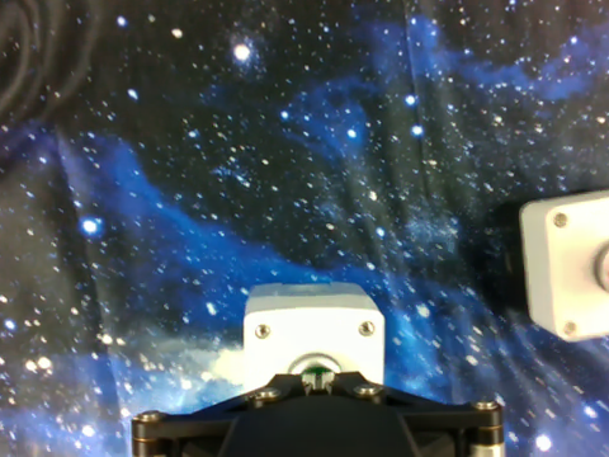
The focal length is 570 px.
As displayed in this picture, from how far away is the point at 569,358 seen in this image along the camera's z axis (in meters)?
0.365

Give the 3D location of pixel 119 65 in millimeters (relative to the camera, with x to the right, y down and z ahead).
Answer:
(-105, -93, 331)

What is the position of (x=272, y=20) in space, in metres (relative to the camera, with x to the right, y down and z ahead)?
(-0.019, -0.119, 0.333)

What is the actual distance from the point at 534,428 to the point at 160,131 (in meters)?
0.301

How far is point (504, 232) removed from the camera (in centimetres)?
35.4

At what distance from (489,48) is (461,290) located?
0.482 ft

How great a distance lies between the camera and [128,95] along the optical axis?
0.334 m

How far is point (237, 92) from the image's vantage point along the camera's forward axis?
337 millimetres

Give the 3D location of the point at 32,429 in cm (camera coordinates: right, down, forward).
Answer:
(-16.5, 12.2, 35.3)

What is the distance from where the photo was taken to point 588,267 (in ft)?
0.954

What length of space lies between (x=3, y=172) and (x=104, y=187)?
0.057 metres

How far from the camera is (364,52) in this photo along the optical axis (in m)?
0.338

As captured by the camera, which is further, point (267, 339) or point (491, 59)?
point (491, 59)

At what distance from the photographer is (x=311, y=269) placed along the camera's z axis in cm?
35.1

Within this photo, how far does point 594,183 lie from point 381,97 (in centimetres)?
14.4

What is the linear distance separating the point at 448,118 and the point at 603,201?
0.101 m

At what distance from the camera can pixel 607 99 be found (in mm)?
349

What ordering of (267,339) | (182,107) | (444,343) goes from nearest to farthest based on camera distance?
(267,339) → (182,107) → (444,343)

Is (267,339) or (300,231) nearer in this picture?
(267,339)

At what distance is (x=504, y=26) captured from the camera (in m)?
0.341

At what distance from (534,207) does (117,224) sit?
23.7 cm

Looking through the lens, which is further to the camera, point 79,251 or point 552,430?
point 552,430

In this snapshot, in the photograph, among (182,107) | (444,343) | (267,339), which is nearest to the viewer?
(267,339)
